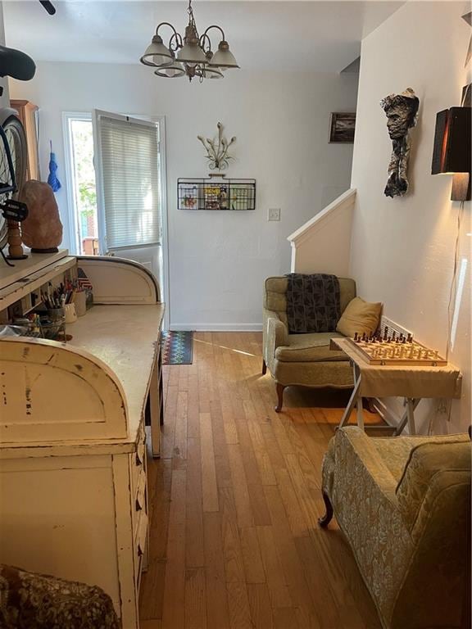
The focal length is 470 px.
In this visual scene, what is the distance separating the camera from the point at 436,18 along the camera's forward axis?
99.6 inches

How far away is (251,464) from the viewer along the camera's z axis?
2598mm

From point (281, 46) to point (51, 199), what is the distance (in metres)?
2.59

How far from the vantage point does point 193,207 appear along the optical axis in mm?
4785

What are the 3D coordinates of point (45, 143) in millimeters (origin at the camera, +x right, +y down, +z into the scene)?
(-1820, -1632, 4477)

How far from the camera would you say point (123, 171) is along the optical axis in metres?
4.32

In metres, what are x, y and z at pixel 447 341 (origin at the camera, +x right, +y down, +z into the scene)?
(1.08, 0.14, 2.40)

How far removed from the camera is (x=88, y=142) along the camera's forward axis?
4.77 metres

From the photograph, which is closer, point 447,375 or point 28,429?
point 28,429

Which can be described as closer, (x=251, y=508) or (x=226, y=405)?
(x=251, y=508)

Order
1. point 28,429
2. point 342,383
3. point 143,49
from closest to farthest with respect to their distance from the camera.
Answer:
point 28,429
point 342,383
point 143,49

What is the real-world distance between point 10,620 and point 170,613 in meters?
0.85

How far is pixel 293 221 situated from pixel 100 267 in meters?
2.75

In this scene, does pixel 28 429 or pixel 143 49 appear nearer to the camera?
pixel 28 429

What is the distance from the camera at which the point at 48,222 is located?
2.16 m

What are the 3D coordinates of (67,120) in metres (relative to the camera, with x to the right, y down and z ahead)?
(-1.61, -1.85, 4.48)

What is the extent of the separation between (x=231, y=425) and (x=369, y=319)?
1196mm

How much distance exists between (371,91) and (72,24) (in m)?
2.21

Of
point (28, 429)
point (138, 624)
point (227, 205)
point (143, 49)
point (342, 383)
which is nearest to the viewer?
point (28, 429)

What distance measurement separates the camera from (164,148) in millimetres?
4645

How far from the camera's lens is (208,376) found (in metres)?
3.83

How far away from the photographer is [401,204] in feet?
9.65

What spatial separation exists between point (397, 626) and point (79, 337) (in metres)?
1.55
